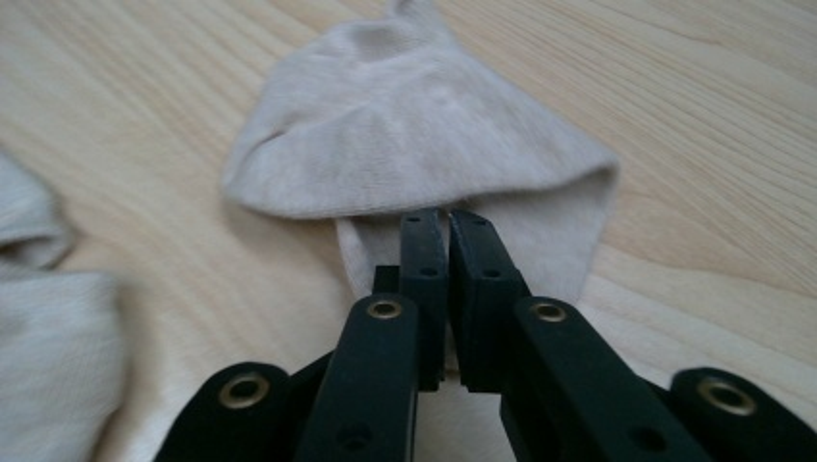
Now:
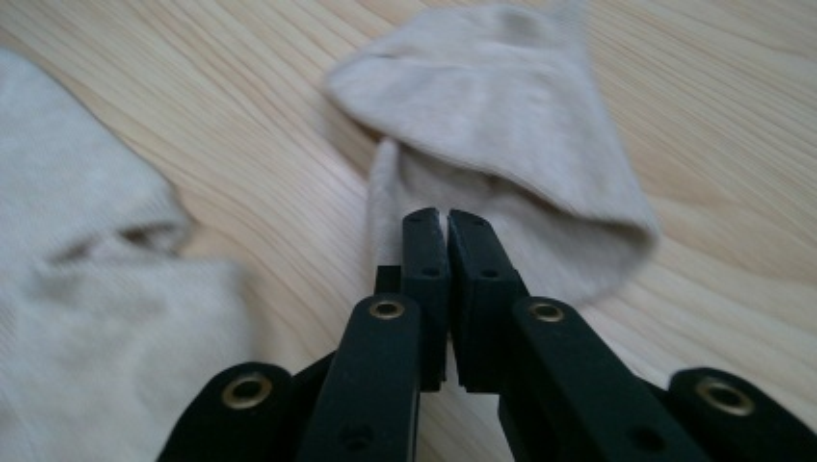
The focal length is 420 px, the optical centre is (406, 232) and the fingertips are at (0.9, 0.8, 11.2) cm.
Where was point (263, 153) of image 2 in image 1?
[160, 159]
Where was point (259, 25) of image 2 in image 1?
[163, 28]
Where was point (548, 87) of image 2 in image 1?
[443, 83]
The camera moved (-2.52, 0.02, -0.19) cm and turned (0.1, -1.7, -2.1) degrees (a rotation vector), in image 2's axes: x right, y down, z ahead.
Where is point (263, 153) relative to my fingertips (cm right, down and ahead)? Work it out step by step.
Match in image 1: (160, 159)
Lens distortion: small
Without the rotation = (160, 159) rotated by (-0.1, 1.7, 2.1) degrees = (179, 152)
Shift in x = 179 - 263 = -84 px
Pixels from centre = 179 - 406 = -227 px
Depth = (focal length * move right - pixels from centre * move ahead) / shift = (420 * (-2.52) - (-227) * (-0.19)) / (-84) = (-1058.4 - 43.13) / (-84) = -1101.53 / (-84) = 13.1 cm
Right of the camera = (x - centre x) * depth / focal length = (263 - 406) * 13.1 / 420 = -4.5 cm
Down from the camera = (y - centre y) * depth / focal length = (153 - 232) * 13.1 / 420 = -2.5 cm
From the fingertips = (right, down, depth) - fingertips = (-4.5, -2.5, 13.1) - (0.9, 0.8, 11.2) = (-5.4, -3.3, 1.9) cm
Would the fingertips close on that exact spot? no
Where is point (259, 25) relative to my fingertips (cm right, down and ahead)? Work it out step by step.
Match in image 1: (163, 28)
Lens distortion: small
Without the rotation = (163, 28) rotated by (-0.1, 1.7, 2.1) degrees = (187, 24)
Shift in x = 187 - 259 = -72 px
Pixels from centre = 187 - 406 = -219 px
Depth = (focal length * move right - pixels from centre * move ahead) / shift = (420 * (-2.52) - (-219) * (-0.19)) / (-72) = (-1058.4 - 41.61) / (-72) = -1100.01 / (-72) = 15.3 cm
Right of the camera = (x - centre x) * depth / focal length = (259 - 406) * 15.3 / 420 = -5.4 cm
Down from the camera = (y - centre y) * depth / focal length = (25 - 232) * 15.3 / 420 = -7.5 cm
From the fingertips = (right, down, depth) - fingertips = (-5.4, -7.5, 15.3) - (0.9, 0.8, 11.2) = (-6.3, -8.3, 4.1) cm
Would the fingertips close on that exact spot? no
